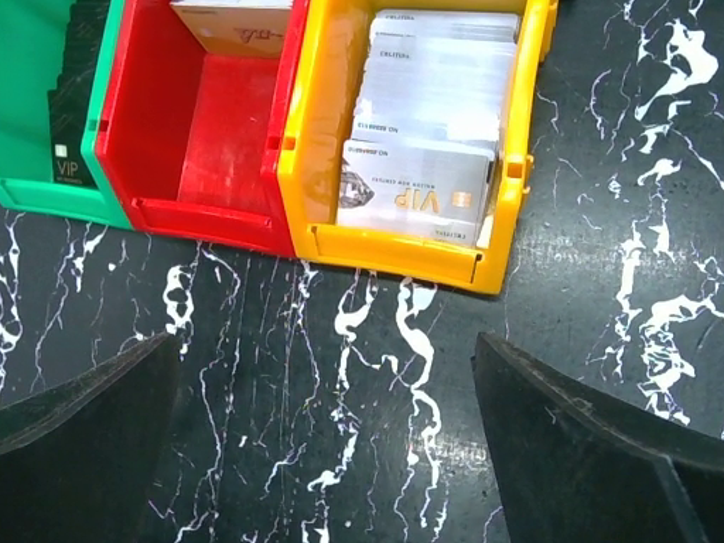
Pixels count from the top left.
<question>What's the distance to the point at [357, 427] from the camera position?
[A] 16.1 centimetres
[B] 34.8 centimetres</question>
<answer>[B]</answer>
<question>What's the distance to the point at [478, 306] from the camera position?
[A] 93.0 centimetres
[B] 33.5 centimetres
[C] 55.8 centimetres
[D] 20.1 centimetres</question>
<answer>[B]</answer>
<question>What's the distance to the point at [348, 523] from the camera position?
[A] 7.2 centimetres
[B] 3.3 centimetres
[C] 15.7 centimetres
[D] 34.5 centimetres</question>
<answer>[D]</answer>
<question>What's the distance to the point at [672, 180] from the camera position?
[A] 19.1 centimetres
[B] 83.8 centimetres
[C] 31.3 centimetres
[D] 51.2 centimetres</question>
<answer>[C]</answer>
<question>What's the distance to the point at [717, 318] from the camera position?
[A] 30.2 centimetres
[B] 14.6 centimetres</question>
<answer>[A]</answer>
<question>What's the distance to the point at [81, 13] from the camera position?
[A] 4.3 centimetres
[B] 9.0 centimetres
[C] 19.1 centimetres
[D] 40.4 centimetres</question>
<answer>[D]</answer>
